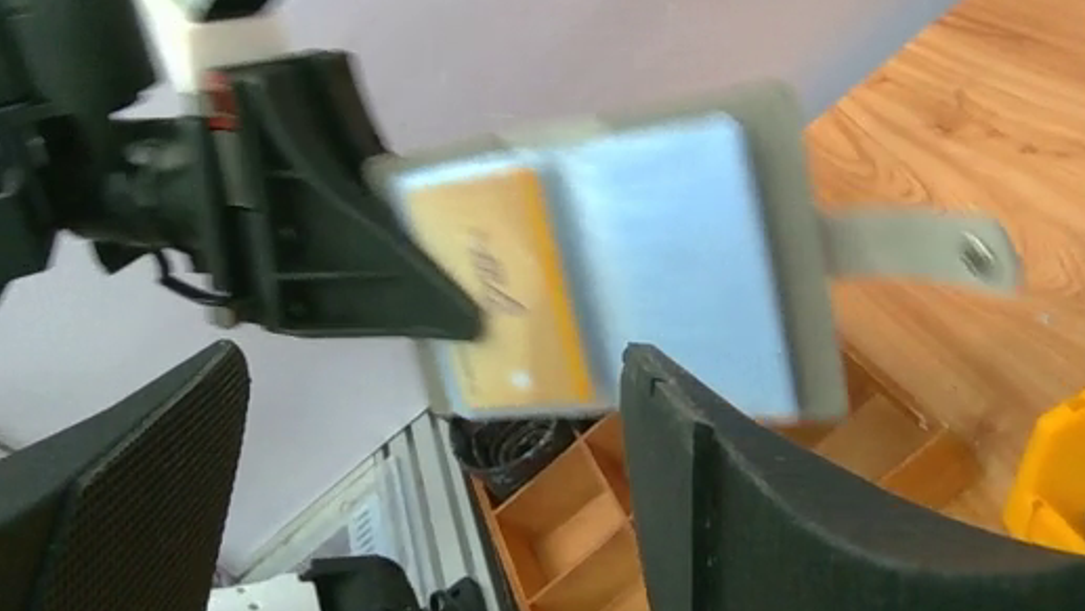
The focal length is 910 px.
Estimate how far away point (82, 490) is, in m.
0.086
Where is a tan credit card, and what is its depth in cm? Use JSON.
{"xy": [481, 221], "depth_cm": 31.1}
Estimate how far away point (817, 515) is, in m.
0.077
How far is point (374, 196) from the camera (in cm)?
33.2
